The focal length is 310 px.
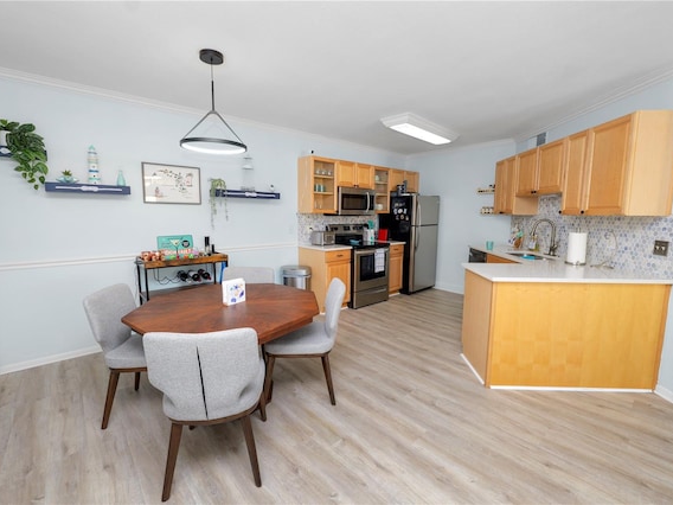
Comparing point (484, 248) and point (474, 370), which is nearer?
point (474, 370)

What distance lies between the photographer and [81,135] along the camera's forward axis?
114 inches

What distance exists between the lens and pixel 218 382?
143 centimetres

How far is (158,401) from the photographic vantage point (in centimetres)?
234

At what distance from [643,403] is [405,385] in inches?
67.9

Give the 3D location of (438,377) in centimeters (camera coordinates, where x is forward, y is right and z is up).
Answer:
(265, 88, -107)

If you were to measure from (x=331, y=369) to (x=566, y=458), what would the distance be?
5.62 feet

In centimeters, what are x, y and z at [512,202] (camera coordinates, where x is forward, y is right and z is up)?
(407, 232, 66)

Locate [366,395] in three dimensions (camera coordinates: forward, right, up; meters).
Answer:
(2.41, 0.24, -1.11)

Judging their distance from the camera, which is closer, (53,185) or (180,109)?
(53,185)

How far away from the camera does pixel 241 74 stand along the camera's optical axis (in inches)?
103

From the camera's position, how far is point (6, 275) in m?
2.67

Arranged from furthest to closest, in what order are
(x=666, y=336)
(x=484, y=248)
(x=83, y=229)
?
1. (x=484, y=248)
2. (x=83, y=229)
3. (x=666, y=336)

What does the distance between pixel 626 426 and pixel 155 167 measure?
4528 mm

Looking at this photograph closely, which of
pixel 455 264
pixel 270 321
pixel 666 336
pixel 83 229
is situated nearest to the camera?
pixel 270 321

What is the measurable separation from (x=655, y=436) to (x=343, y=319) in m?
2.90

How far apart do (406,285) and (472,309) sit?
8.00ft

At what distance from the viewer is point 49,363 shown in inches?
114

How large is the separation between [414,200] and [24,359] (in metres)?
5.00

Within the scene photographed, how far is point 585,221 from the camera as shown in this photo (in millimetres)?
3230

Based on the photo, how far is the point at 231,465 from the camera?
1750 mm

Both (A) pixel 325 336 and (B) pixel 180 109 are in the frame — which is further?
(B) pixel 180 109

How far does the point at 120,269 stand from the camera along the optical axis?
3193 mm
